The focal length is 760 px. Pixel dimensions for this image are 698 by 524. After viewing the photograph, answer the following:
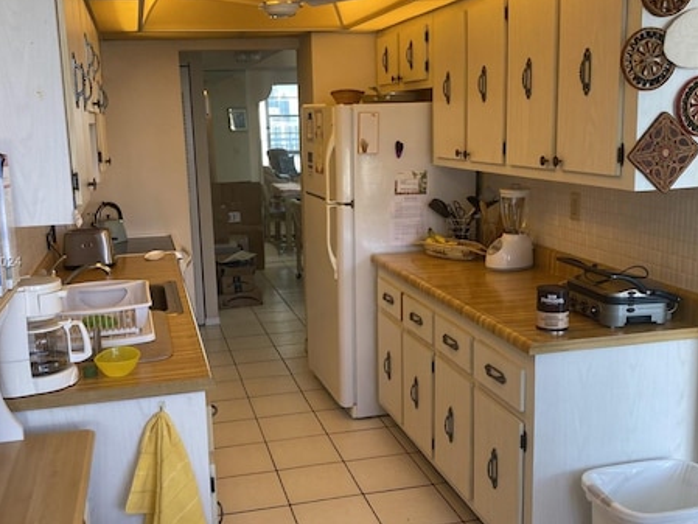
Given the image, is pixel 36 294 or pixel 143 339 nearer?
pixel 36 294

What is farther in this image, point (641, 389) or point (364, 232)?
point (364, 232)

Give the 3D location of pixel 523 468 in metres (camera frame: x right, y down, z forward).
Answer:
(0.59, 0.70, 2.57)

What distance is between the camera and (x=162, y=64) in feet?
17.4

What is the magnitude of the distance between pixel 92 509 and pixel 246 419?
2069 mm

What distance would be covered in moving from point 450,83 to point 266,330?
9.45ft

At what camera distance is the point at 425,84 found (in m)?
4.10

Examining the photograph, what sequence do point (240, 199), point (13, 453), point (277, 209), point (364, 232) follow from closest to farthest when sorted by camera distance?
point (13, 453) → point (364, 232) → point (240, 199) → point (277, 209)

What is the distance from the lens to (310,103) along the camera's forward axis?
4999 millimetres

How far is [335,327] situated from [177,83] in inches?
89.8

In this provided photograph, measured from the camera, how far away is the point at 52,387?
2.07 m

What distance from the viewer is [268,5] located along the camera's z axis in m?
3.23

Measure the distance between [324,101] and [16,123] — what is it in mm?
2998

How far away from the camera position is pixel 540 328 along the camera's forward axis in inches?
100

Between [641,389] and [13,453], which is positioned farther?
[641,389]

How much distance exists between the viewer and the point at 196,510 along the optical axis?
2.13 meters

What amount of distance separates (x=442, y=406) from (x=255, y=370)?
6.75ft

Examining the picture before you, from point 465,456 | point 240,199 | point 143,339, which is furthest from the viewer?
point 240,199

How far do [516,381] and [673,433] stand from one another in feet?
1.96

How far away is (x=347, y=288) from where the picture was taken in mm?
4073

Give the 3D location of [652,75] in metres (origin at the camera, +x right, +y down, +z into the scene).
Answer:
(0.94, -0.58, 2.40)

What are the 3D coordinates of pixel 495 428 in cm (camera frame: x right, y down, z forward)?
(53, 60, 275)

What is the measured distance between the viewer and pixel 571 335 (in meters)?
2.50
